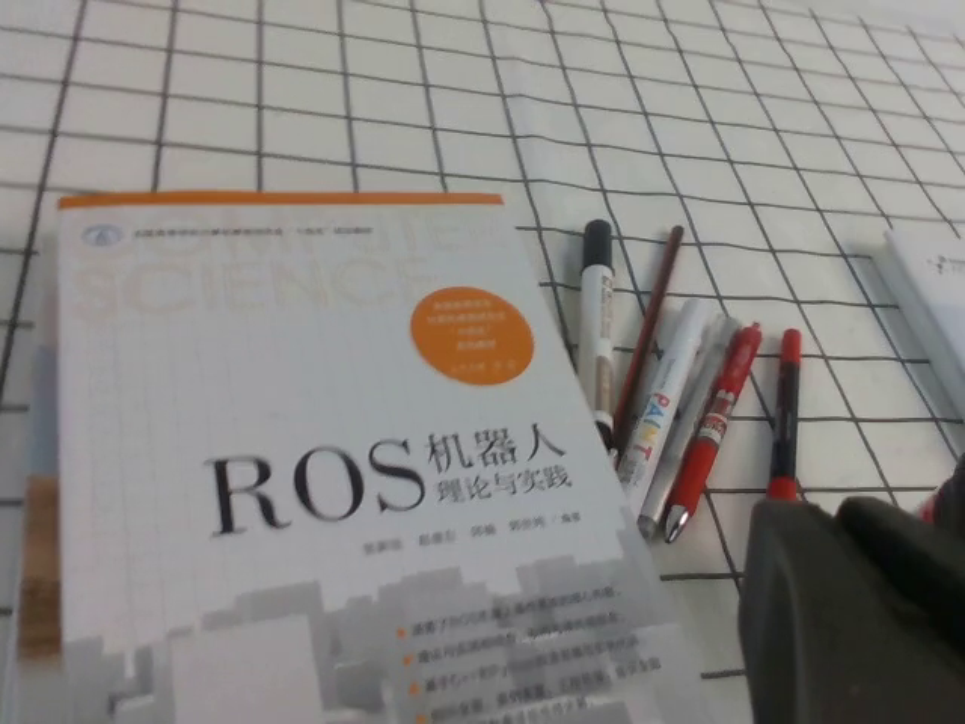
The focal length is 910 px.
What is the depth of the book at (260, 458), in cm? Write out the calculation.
Real size ≈ 18.6 cm
Endpoints: (61, 458), (608, 458)
Size in the image = 608 - 61 = 547 px
Depth = focal length × real size / size in the image = 910 × 18.6 / 547 = 30.9 cm
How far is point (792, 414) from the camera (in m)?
0.427
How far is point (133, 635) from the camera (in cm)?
26.0
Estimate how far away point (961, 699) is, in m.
0.063
